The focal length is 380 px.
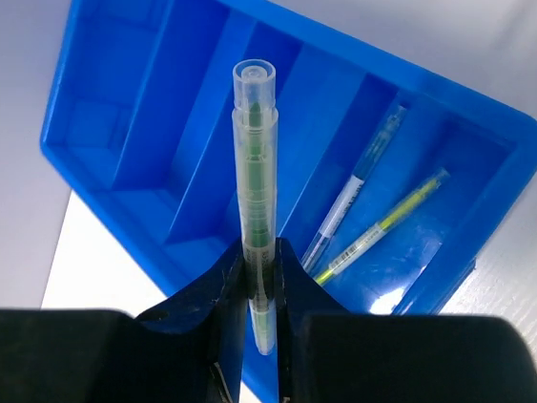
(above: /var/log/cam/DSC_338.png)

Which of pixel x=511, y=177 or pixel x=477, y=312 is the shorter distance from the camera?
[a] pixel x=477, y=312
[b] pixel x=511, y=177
[b]
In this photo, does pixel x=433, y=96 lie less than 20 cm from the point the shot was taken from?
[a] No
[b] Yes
[b]
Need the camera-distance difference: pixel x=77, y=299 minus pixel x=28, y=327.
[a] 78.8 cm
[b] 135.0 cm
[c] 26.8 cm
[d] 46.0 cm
[d]
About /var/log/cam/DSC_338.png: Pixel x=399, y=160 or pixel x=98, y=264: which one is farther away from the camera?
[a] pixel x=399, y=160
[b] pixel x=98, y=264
[b]
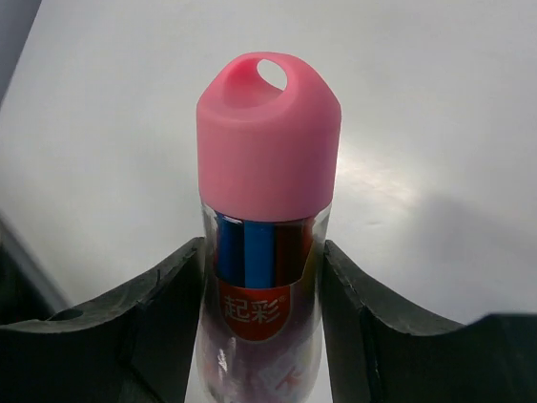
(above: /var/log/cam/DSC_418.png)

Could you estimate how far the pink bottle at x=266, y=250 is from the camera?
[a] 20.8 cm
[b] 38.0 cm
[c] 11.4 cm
[c]
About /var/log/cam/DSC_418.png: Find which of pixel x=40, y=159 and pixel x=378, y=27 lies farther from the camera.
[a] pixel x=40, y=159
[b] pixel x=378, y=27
[a]
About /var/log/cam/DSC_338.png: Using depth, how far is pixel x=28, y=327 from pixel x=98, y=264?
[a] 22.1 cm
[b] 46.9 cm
[b]
